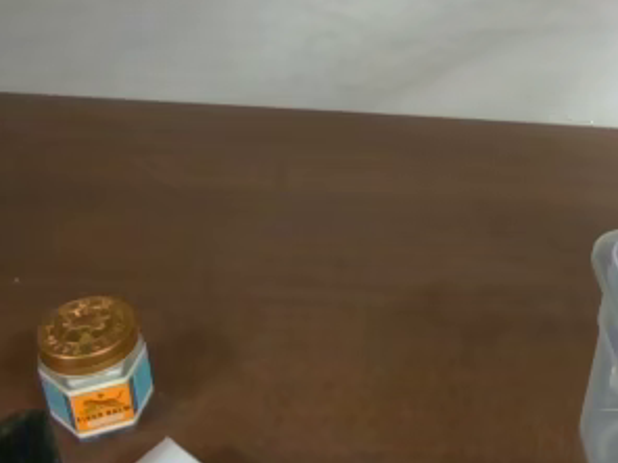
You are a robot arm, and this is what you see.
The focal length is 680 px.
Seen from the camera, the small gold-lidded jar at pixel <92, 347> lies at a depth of 27.2cm.
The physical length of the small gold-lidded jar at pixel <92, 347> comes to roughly 5.8cm.
